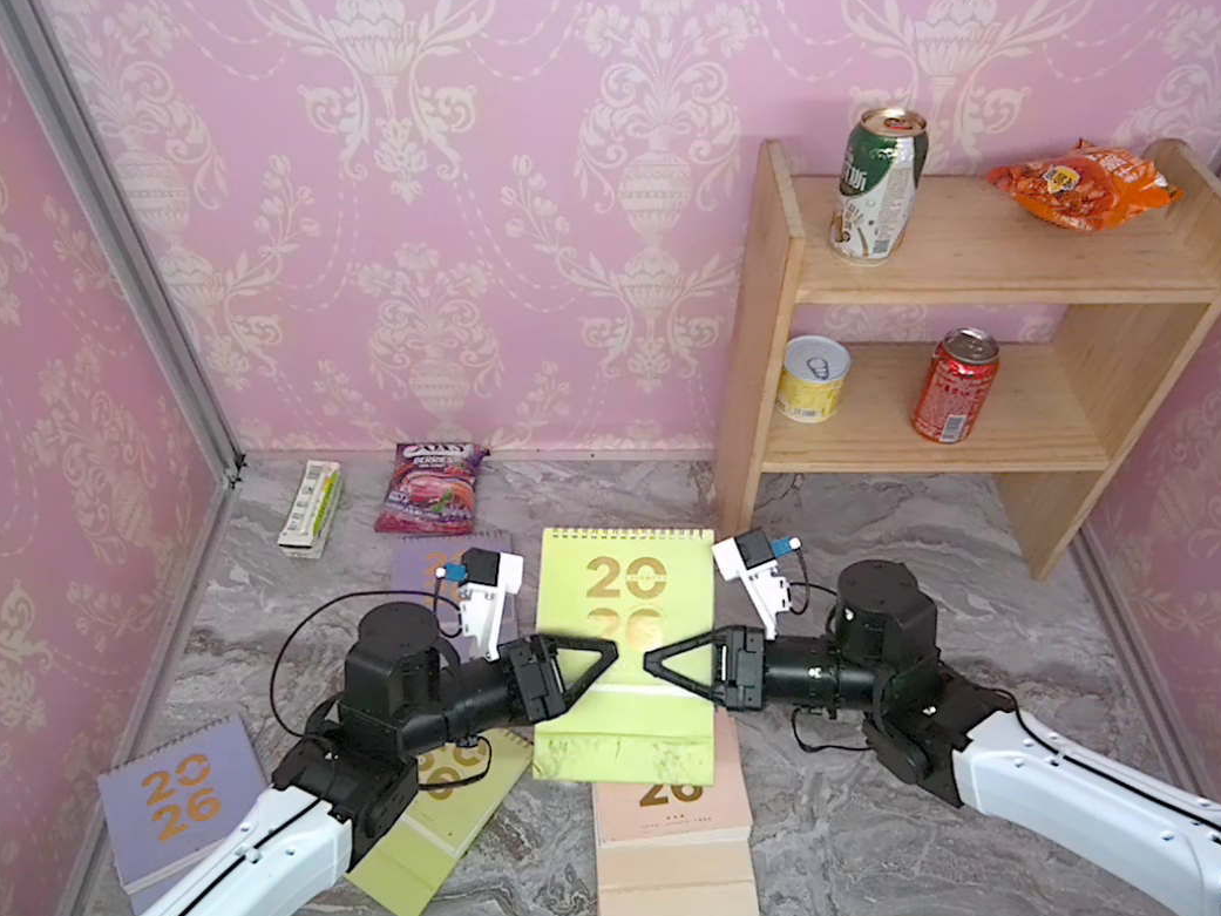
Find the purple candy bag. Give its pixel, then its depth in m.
(431, 490), 1.146 m
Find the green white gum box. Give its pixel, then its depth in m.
(307, 523), 1.095 m
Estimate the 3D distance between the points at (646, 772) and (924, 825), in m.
0.364
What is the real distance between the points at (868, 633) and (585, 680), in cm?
22.7
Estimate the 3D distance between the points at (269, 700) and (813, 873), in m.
0.549
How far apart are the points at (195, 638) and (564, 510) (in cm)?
48.3
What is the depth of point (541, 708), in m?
0.667
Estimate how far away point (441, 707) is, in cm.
65.5
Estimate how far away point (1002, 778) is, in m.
0.566
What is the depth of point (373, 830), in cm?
59.3
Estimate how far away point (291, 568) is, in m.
1.110
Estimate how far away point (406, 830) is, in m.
0.891
